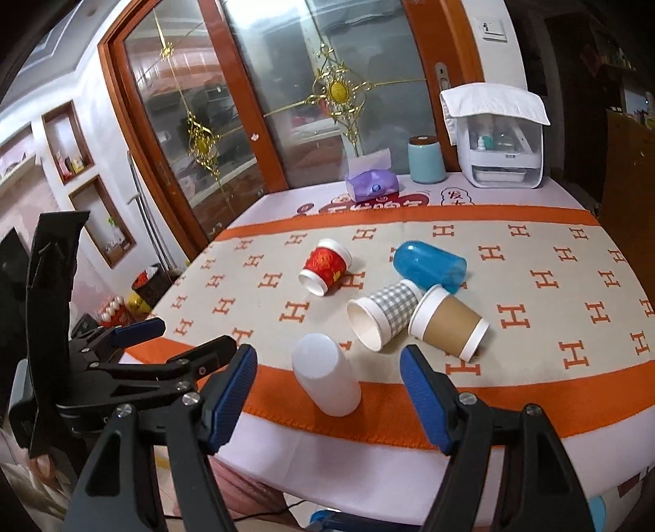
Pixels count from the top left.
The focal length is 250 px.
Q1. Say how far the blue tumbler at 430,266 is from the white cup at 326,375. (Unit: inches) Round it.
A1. 8 inches.

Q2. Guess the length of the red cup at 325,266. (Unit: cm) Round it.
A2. 9 centimeters.

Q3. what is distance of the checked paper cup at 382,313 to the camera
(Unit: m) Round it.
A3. 0.28 meters.

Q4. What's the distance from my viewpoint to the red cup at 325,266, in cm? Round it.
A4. 40 centimeters.

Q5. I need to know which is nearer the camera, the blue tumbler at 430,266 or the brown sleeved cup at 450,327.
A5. The brown sleeved cup.

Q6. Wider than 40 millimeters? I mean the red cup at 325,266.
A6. Yes.

